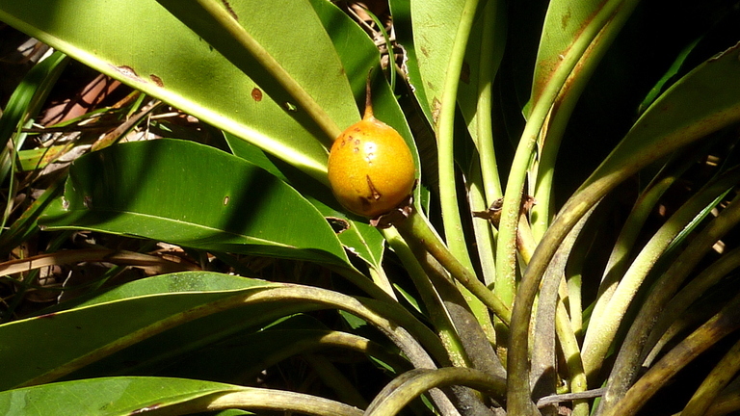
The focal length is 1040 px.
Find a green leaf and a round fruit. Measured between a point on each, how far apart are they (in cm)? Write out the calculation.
Green leaf: pixel (191, 203), depth ≈ 46.2 cm
Round fruit: pixel (371, 168), depth ≈ 37.8 cm
Gap in the image plane ≈ 8.1 cm
Depth gap = 46.2 - 37.8 = 8.4 cm
Distance = √(gap in the image plane² + depth gap²) = √(8.1² + 8.4²) = 11.7 cm
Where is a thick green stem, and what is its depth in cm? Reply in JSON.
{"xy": [428, 296], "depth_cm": 44.7}
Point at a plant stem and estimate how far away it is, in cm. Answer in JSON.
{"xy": [450, 262], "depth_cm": 41.0}
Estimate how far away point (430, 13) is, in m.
0.486
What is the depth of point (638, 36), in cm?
49.8
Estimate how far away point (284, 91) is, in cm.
42.1
